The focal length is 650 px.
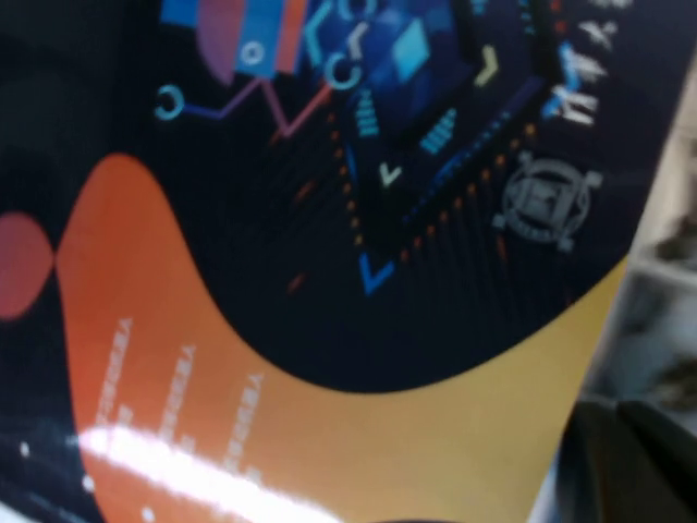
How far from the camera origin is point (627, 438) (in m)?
0.096

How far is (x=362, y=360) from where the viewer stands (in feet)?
0.375

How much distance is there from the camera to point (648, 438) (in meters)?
0.096
